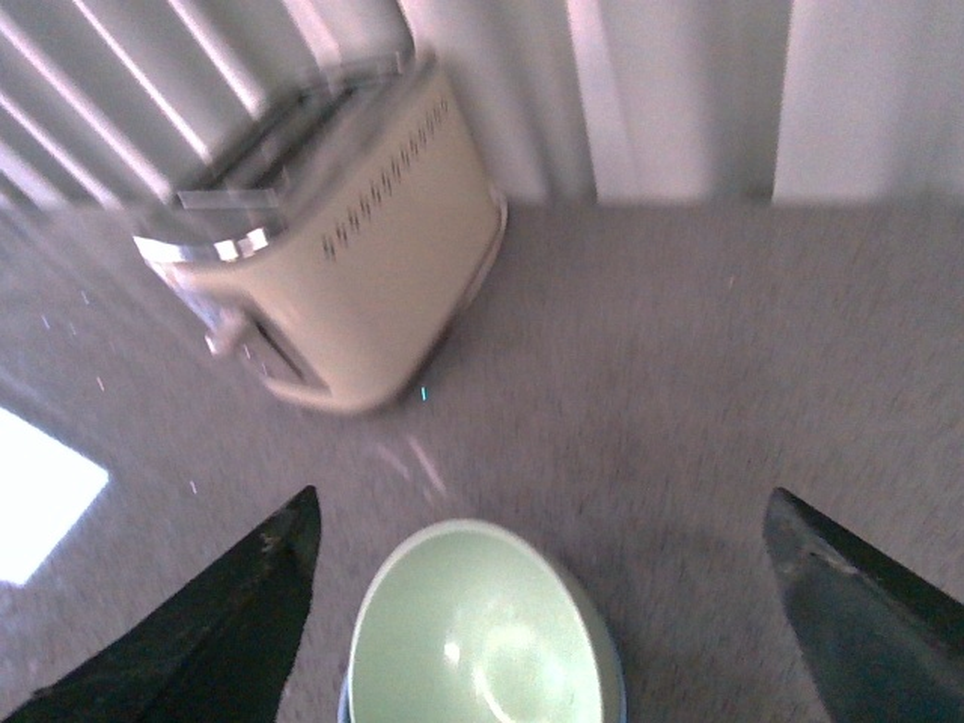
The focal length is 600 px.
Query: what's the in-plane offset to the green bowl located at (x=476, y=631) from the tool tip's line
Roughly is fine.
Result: Roughly 12 millimetres to the left and 209 millimetres down.
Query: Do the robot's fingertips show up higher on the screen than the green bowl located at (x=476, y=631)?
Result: Yes.
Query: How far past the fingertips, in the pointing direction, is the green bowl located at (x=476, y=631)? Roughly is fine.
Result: 128 millimetres.
